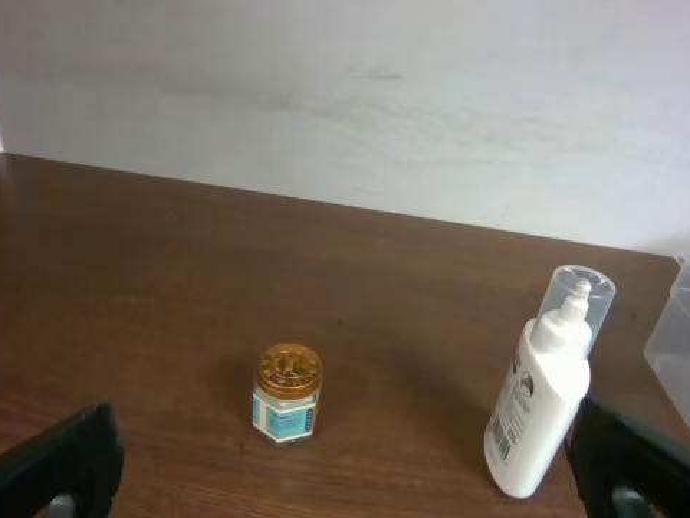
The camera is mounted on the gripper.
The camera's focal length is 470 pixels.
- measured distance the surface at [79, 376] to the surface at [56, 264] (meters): 0.17
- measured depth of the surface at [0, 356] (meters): 0.33
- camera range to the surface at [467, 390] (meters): 0.35
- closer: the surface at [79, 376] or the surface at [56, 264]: surface at [79, 376]
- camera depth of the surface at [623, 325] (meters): 0.46
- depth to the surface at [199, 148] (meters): 0.64
